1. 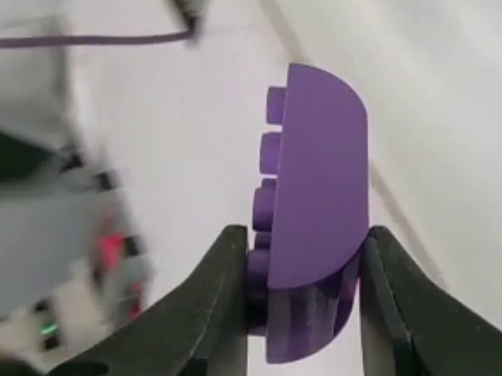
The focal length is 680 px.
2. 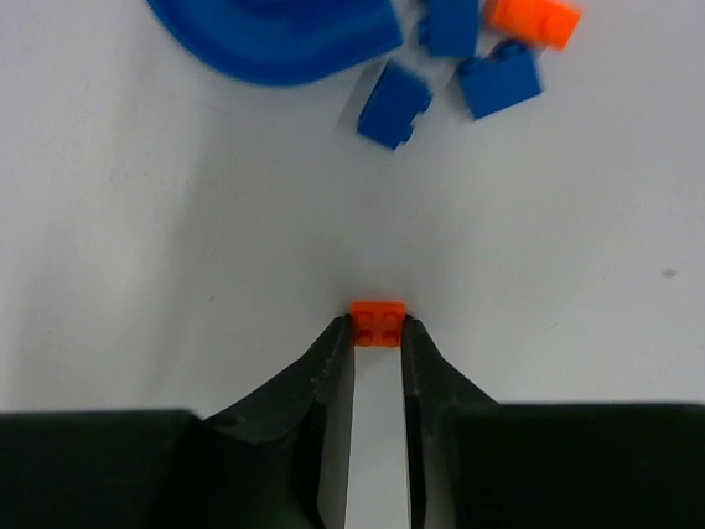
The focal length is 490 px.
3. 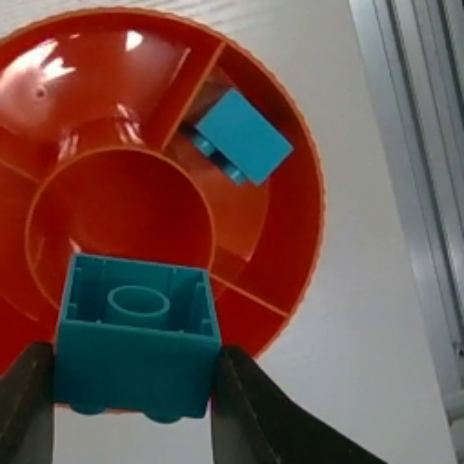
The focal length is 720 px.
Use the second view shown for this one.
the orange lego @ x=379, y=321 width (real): 0.6in
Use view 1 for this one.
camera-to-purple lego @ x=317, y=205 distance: 5.2in
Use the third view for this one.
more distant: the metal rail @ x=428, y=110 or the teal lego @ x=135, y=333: the metal rail
